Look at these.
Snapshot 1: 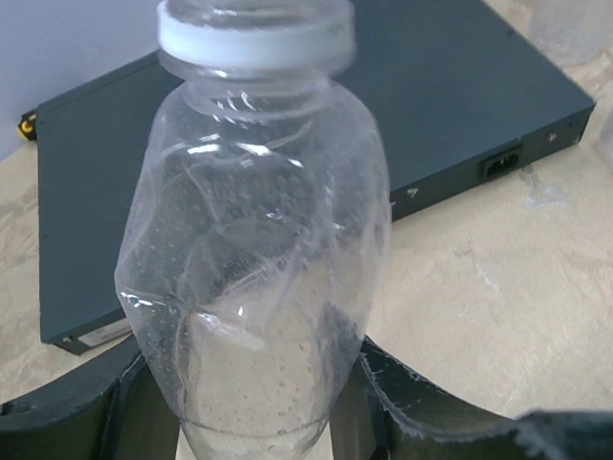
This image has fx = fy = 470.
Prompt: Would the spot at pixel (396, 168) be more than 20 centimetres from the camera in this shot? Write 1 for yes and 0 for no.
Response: 1

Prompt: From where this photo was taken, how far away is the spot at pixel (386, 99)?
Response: Around 38.9 centimetres.

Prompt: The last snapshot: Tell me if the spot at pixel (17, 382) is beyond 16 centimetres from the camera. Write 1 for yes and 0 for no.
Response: 1

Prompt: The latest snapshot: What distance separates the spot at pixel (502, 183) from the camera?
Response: Around 37.7 centimetres.

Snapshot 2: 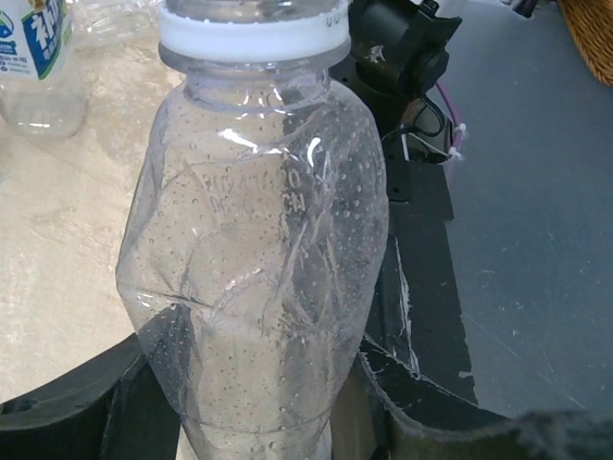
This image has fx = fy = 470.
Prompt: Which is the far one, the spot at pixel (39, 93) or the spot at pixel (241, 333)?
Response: The spot at pixel (39, 93).

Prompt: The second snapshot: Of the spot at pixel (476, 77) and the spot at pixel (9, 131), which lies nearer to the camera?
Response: The spot at pixel (9, 131).

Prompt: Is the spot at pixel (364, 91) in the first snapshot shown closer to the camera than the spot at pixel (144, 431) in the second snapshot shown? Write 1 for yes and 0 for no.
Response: 0

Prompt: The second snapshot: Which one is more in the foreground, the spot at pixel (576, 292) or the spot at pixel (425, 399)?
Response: The spot at pixel (425, 399).

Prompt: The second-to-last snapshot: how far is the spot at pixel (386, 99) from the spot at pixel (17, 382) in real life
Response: Around 38.6 centimetres.

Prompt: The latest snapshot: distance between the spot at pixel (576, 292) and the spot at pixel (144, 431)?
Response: Around 45.0 centimetres.

